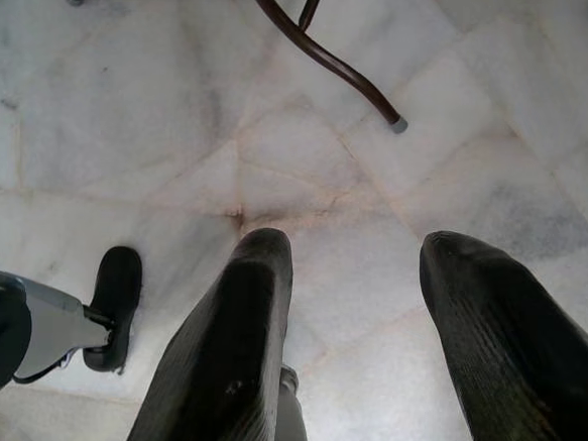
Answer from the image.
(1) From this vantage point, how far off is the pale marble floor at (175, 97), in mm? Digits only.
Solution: 704
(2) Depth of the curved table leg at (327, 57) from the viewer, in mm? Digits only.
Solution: 585
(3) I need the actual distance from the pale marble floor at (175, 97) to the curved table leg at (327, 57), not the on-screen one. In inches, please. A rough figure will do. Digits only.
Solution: 11
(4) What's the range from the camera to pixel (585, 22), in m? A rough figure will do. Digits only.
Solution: 0.74
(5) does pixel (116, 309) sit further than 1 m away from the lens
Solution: no
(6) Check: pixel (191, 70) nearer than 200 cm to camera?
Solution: yes
